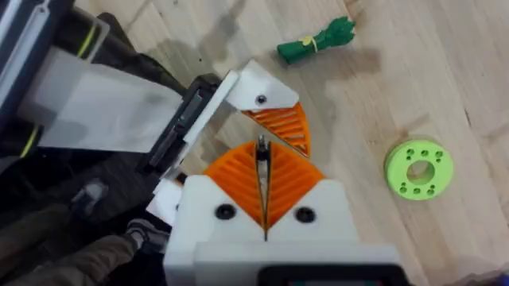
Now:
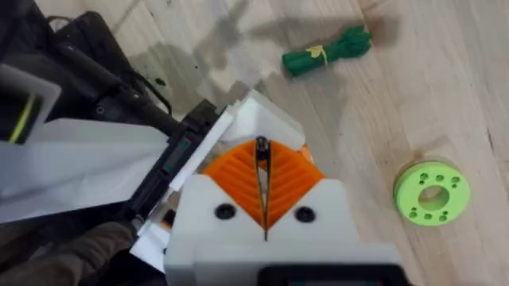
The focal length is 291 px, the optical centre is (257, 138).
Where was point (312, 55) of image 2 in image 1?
[304, 43]
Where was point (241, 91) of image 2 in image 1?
hidden
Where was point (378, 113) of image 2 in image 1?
[366, 95]
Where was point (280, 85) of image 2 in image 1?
[277, 72]
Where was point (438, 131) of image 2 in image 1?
[420, 110]
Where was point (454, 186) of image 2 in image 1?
[438, 160]
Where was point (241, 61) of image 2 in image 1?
[240, 53]
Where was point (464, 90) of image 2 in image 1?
[440, 72]
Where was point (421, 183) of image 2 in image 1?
[408, 158]
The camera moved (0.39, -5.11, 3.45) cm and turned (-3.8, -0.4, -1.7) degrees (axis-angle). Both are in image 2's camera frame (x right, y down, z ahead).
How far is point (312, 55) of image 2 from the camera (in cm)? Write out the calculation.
In image 1: (304, 43)
Lens distortion: small
With the camera's turn undone = (304, 43) rotated by (3.8, 0.4, 1.7) degrees = (310, 23)
Parallax in y = 23 − 55 = -32 px
Pixels from centre = 23 − 138 = -115 px
Depth = (focal length × move down − pixels from centre × move ahead) / parallax = (291 × (-5.11) − (-115) × 3.45) / (-32) = (-1487.01 − (-396.75)) / (-32) = -1090.26 / (-32) = 34.1 cm
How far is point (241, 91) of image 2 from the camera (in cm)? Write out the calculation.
In image 1: hidden, so can't triangulate
Depth by eye ≈ 38.1 cm
